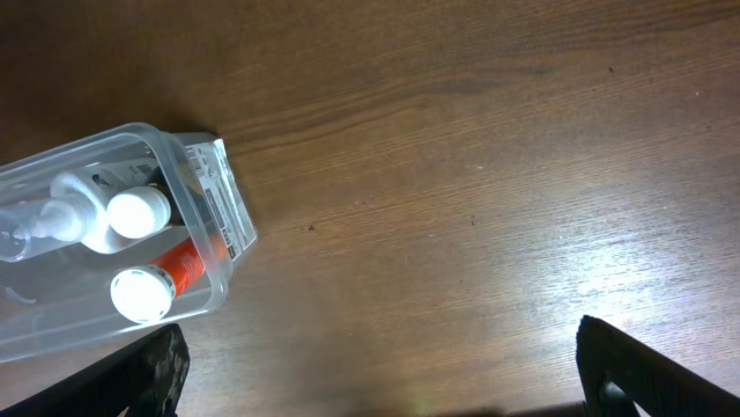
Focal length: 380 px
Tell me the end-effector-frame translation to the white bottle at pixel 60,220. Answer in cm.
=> Left by 18.3 centimetres, down by 2.8 centimetres and forward by 12.5 centimetres
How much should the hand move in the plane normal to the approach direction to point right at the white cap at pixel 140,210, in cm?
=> Left by 13.5 centimetres and down by 2.3 centimetres
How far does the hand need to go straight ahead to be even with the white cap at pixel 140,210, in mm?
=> 128 millimetres
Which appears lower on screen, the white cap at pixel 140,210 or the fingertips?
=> The fingertips
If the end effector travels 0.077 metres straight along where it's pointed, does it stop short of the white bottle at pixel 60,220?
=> Yes
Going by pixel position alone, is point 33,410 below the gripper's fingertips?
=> Yes
